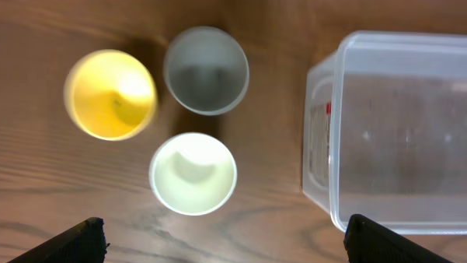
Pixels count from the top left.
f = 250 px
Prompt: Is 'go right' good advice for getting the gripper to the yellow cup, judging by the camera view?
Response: no

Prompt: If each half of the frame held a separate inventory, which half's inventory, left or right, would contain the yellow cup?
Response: left

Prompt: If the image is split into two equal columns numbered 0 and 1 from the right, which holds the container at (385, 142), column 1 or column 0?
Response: column 0

